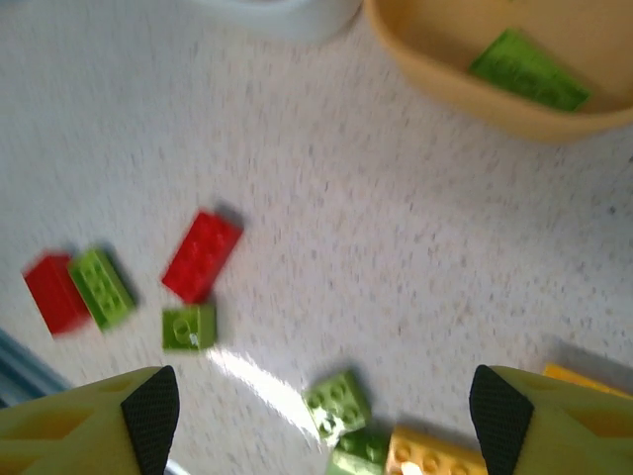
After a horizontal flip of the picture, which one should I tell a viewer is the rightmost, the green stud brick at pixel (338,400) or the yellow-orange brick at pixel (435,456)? The green stud brick.
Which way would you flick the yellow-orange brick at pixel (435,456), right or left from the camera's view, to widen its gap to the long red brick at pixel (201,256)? Right.
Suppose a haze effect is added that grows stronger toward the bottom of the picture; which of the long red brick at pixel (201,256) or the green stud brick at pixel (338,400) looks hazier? The green stud brick.
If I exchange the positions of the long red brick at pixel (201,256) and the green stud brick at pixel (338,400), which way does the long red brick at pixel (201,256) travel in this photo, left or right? Right.
